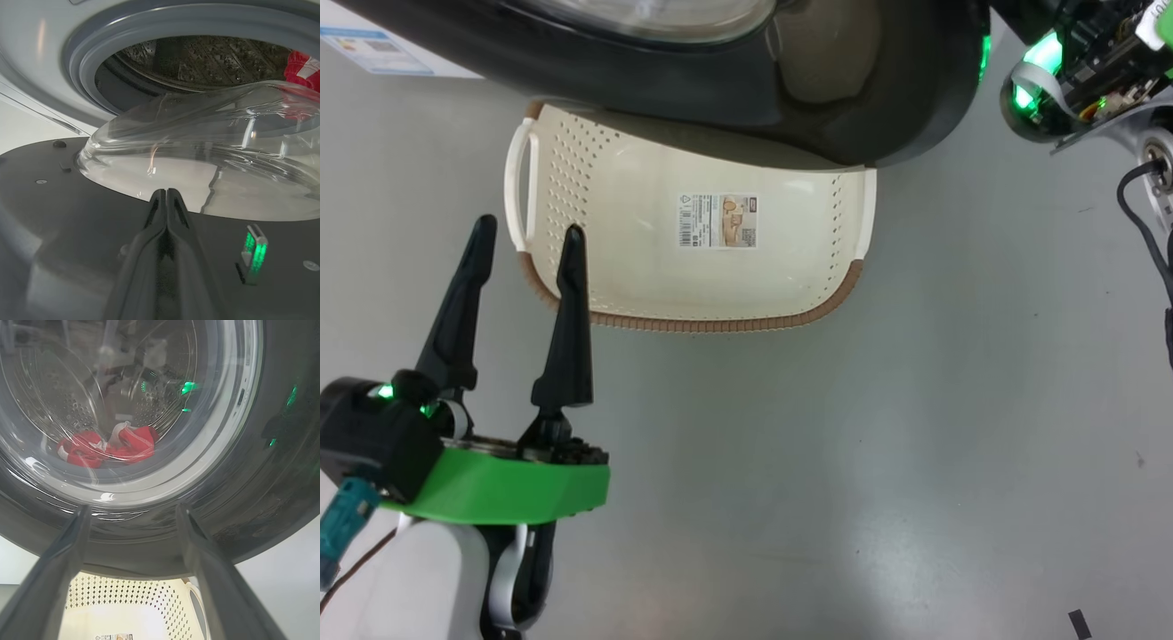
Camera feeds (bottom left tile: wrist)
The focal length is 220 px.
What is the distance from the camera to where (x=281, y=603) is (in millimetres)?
581

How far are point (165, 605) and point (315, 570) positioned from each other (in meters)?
0.518

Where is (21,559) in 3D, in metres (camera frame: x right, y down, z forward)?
(-0.271, 0.156, 0.395)

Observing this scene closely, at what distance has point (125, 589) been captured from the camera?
0.461 meters

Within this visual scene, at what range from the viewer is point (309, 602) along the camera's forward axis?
0.600 meters

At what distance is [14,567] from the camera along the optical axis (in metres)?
0.407

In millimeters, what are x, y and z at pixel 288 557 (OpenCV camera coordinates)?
(401, 244, 727)

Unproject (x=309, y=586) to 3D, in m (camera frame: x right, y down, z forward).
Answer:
(0.416, 0.297, 0.649)

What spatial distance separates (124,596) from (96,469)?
303mm

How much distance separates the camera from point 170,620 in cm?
44.9

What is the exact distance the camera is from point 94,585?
1.439 ft

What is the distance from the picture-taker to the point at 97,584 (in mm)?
440

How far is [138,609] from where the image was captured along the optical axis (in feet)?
1.566

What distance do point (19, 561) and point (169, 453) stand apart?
359 mm

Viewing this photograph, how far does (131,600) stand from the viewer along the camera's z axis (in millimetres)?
475
